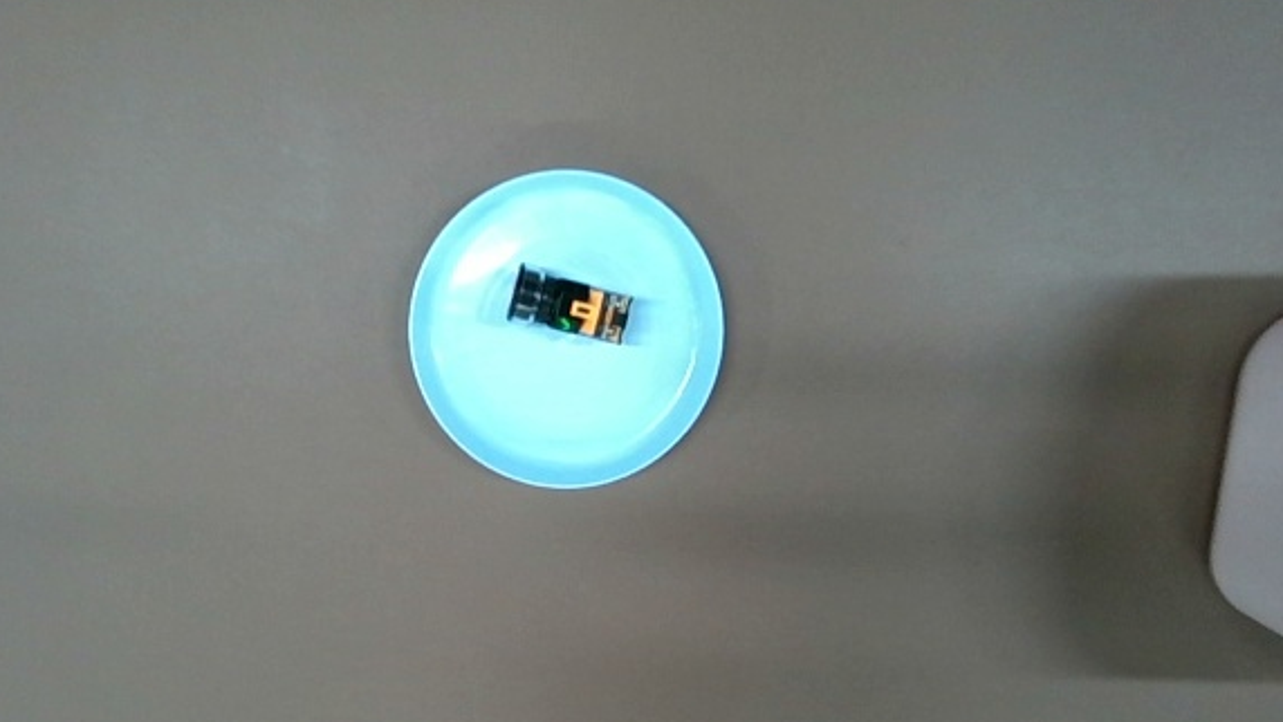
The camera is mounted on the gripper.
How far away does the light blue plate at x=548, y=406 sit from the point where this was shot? 53.3 cm.
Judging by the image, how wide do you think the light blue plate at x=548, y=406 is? 18.6 cm.
